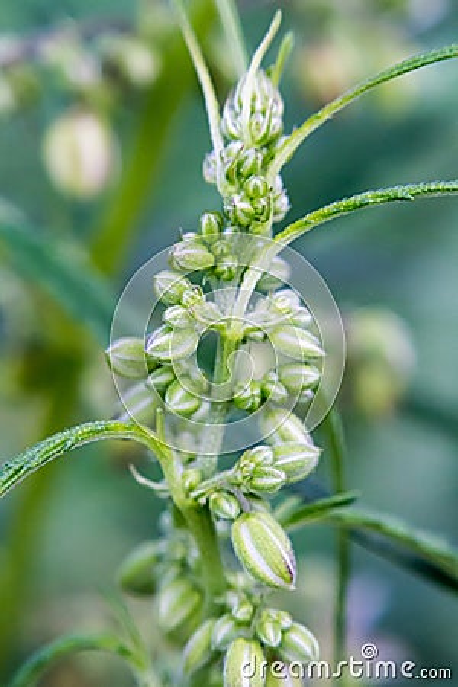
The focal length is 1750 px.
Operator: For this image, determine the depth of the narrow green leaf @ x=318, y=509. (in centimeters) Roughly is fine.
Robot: That's 10 centimeters.
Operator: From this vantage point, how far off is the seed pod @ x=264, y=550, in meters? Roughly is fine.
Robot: 0.10 meters or so.
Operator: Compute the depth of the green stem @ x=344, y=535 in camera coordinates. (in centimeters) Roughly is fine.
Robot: The depth is 12 centimeters.
